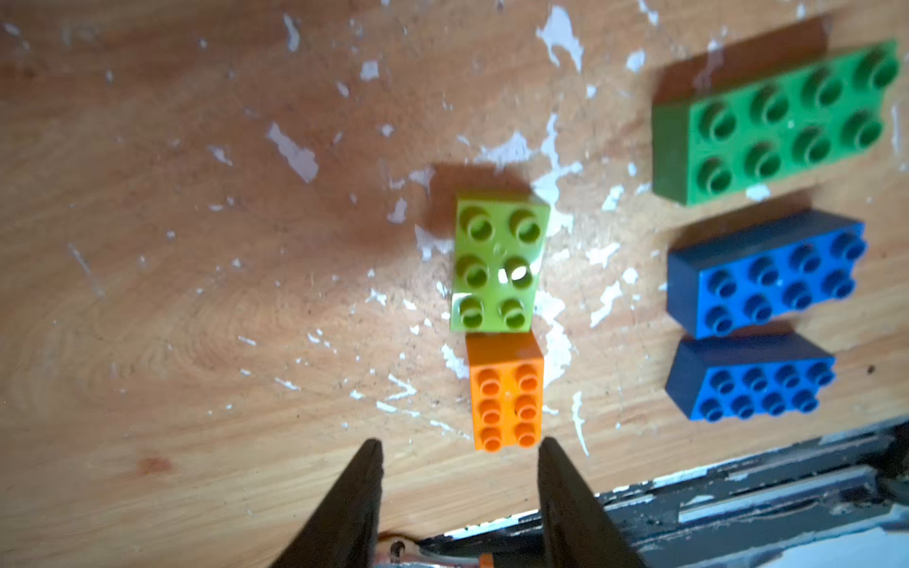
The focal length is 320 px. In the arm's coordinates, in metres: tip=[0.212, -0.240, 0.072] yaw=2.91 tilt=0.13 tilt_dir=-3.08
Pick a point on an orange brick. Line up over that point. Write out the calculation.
Orange brick: pixel (506, 393)
Where the gripper would land: (444, 338)
Error right in the picture: about 0.024 m
Error up in the picture: about -0.015 m
Picture right, in the arm's axes = (cos(yaw), sin(yaw)) = (cos(2.91), sin(2.91)) = (-0.973, 0.230)
Picture up, in the arm's axes = (-sin(yaw), cos(yaw)) = (-0.230, -0.973)
Move = error right * picture right + error up * picture up = 0.024 * (-0.973, 0.230) + (-0.015) * (-0.230, -0.973) = (-0.020, 0.020) m
New position = tip + move = (0.212, -0.240) + (-0.020, 0.020) = (0.192, -0.220) m
Distance to move = sqrt((-0.020)^2 + 0.020^2) = 0.028 m
Lined up to begin with (within 0.02 m)? 0.028 >= 0.02, so no
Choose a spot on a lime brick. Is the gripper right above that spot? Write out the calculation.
Lime brick: pixel (496, 261)
Where the gripper would land: (444, 338)
Error right in the picture: about 0.018 m
Error up in the picture: about 0.043 m
Picture right, in the arm's axes = (cos(yaw), sin(yaw)) = (cos(2.91), sin(2.91)) = (-0.973, 0.230)
Picture up, in the arm's axes = (-sin(yaw), cos(yaw)) = (-0.230, -0.973)
Move = error right * picture right + error up * picture up = 0.018 * (-0.973, 0.230) + 0.043 * (-0.230, -0.973) = (-0.027, -0.038) m
New position = tip + move = (0.212, -0.240) + (-0.027, -0.038) = (0.185, -0.278) m
Distance to move = sqrt((-0.027)^2 + (-0.038)^2) = 0.047 m
Lined up (within 0.02 m)? 0.047 >= 0.02, so no
